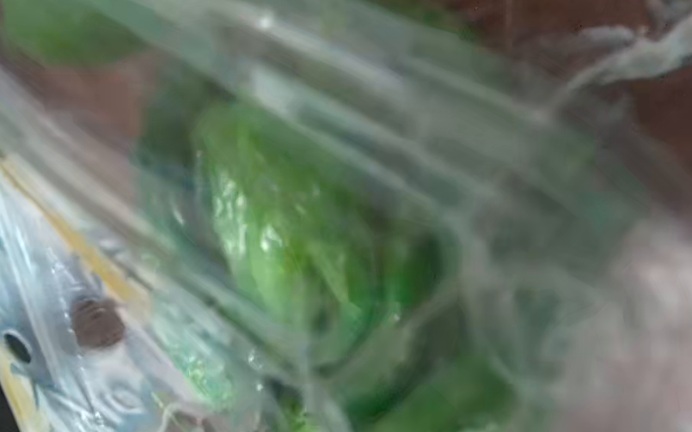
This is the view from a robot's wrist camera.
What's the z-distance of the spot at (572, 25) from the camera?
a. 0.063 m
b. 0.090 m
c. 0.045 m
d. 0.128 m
b
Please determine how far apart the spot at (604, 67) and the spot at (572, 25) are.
0.008 m.
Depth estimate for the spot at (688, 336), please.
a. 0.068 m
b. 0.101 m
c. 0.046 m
b
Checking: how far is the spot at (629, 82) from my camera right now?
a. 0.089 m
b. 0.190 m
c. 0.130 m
a
